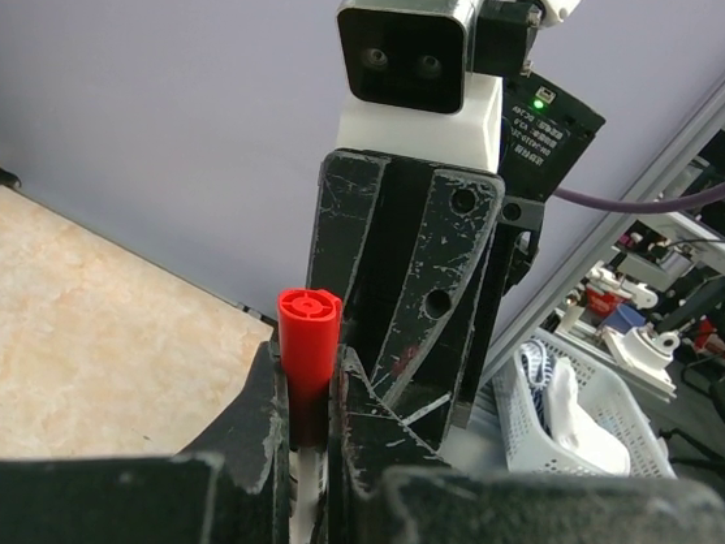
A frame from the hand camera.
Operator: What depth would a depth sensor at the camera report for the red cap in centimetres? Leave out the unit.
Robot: 11.0
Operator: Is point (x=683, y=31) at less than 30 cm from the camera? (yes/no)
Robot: No.
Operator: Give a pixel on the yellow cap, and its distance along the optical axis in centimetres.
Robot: Not in the image.
